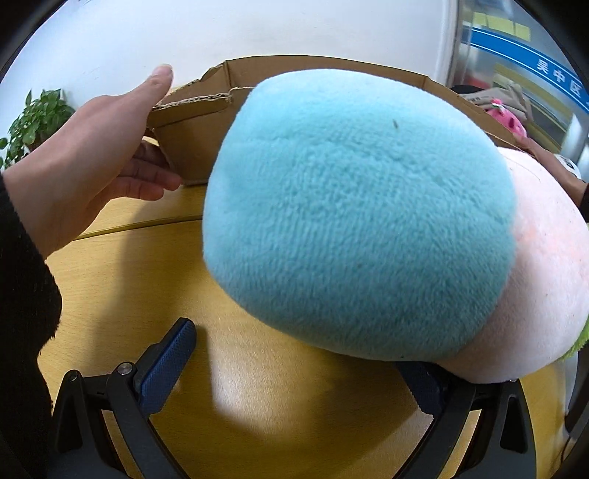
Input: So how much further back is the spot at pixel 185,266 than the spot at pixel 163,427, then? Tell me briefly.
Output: I'd say 5.3 centimetres.
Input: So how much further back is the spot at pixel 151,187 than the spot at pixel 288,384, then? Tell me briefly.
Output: I'd say 4.1 centimetres.
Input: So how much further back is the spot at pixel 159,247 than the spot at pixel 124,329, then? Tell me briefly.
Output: I'd say 3.4 centimetres.
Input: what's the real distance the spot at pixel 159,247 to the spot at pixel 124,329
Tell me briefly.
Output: approx 6.2 centimetres
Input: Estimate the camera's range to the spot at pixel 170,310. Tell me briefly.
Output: It's 11.6 centimetres away.
